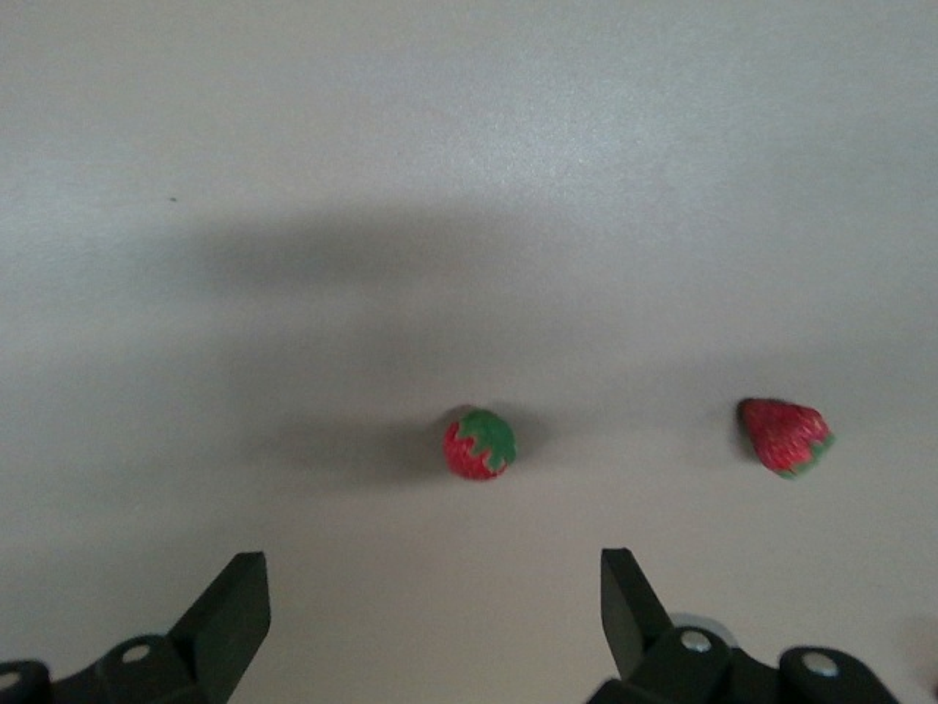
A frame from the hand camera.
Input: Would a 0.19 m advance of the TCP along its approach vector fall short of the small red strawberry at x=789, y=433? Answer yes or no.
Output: No.
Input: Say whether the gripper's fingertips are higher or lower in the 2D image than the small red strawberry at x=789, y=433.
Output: In the 2D image, the gripper's fingertips appear lower than the small red strawberry at x=789, y=433.
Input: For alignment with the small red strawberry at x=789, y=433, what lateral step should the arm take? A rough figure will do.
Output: 15 cm right, more or less.
